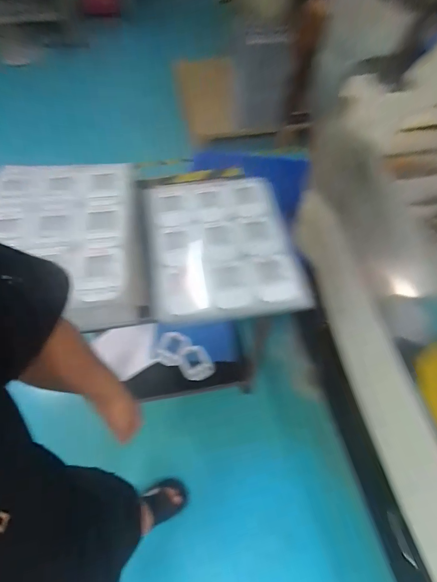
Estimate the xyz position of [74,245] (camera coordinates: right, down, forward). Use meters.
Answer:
(-0.296, -0.094, 0.695)

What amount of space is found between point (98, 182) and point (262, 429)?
0.930m

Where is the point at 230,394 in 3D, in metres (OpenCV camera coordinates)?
(0.041, 0.366, 1.197)

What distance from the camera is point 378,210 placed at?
2.791 ft

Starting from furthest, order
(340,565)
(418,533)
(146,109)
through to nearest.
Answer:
1. (340,565)
2. (146,109)
3. (418,533)

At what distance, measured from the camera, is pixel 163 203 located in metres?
0.882

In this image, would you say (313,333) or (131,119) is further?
(313,333)

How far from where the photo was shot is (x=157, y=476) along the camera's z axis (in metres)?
1.113

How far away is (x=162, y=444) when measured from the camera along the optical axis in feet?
3.744

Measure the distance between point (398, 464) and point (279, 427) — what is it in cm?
50.7

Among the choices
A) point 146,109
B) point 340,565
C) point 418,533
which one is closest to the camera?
point 418,533

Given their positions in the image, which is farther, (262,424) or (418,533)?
(262,424)

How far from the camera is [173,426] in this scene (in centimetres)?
116.4

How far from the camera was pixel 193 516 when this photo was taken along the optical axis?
1.100 meters

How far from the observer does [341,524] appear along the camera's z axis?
1.056 m

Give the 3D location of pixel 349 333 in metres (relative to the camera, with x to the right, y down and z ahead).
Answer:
(0.287, 0.094, 0.744)

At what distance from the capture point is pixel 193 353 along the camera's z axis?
123.8cm

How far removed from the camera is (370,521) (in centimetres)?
103.5

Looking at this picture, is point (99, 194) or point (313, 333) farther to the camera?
point (313, 333)

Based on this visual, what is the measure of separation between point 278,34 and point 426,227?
139.8 cm

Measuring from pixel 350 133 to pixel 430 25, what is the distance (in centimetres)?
35.0

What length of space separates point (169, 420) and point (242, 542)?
0.443 m

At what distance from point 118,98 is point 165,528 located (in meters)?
1.260
